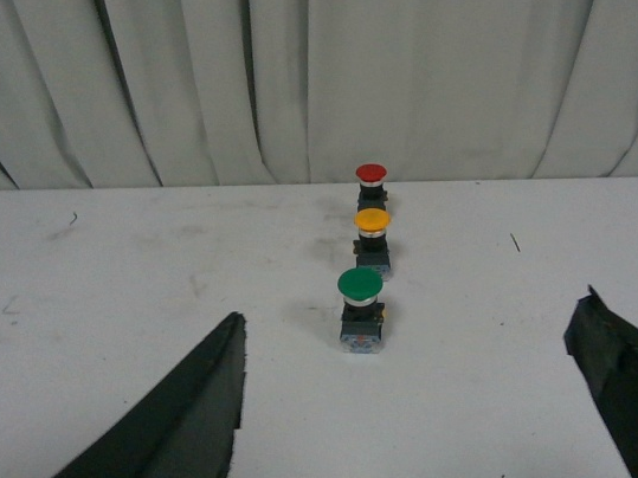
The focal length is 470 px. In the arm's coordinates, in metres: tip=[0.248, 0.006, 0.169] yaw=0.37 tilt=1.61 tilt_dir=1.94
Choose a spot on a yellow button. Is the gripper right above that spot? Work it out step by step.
Yellow button: at (372, 237)
Going straight down, the gripper lands: below the image
Error right in the image ≈ 0.007 m
Error up in the image ≈ 0.335 m
Image right, in the arm's axes = (cos(yaw), sin(yaw)) = (cos(0.37), sin(0.37)) = (0.932, 0.362)
Image up, in the arm's axes = (-sin(yaw), cos(yaw)) = (-0.362, 0.932)
Move = error right × image right + error up × image up = 0.007 × (0.932, 0.362) + 0.335 × (-0.362, 0.932) = (-0.115, 0.315) m
Goal = tip + move = (0.248, 0.006) + (-0.115, 0.315) = (0.133, 0.321) m
Distance to move = √((-0.115)² + 0.315²) = 0.335 m
Lined up (within 0.02 m)? 0.335 ≥ 0.02, so no
